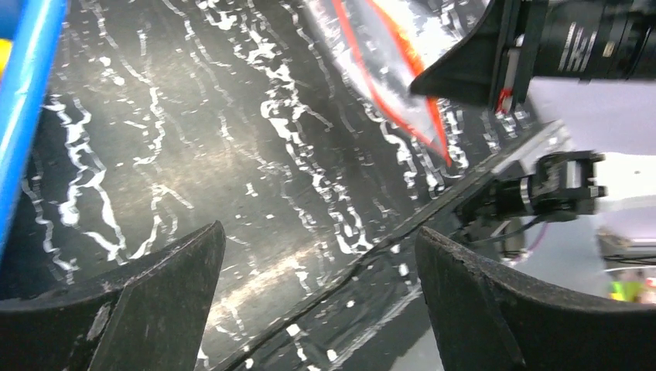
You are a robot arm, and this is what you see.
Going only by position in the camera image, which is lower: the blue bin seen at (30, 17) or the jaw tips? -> the jaw tips
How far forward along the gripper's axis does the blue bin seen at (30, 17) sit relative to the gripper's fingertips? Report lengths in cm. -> 11.0 cm
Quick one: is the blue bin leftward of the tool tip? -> yes
